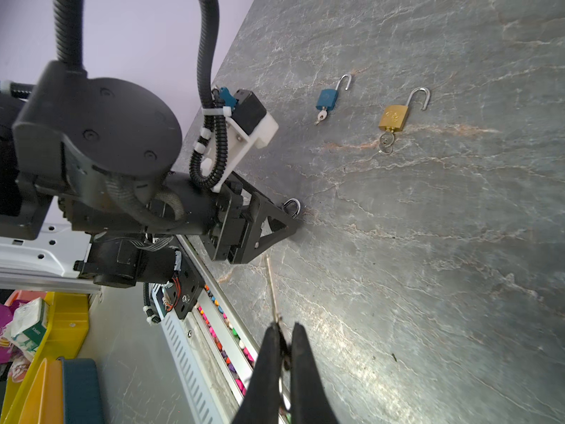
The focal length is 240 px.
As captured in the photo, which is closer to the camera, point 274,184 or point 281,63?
point 274,184

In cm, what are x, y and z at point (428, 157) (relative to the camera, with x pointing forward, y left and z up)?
(22.8, -14.1, 4.9)

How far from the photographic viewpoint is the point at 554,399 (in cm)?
14.7

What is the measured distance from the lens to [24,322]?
1.813 ft

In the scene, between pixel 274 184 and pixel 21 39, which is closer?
pixel 274 184

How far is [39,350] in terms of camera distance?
562 millimetres

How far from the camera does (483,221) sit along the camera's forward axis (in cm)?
19.0

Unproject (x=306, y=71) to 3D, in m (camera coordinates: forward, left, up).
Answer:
(0.379, -0.039, 0.215)

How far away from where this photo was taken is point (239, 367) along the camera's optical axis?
1.000 ft

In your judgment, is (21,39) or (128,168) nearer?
(128,168)

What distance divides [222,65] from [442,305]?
2.099 ft

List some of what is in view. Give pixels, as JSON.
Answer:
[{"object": "key", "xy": [272, 290]}]

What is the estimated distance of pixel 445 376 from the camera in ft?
0.594

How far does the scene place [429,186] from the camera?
8.72 inches

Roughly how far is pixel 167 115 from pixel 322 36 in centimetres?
34.0

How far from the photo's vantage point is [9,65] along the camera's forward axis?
431 millimetres

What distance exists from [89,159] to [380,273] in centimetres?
23.1

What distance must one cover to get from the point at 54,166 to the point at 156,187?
0.163 feet
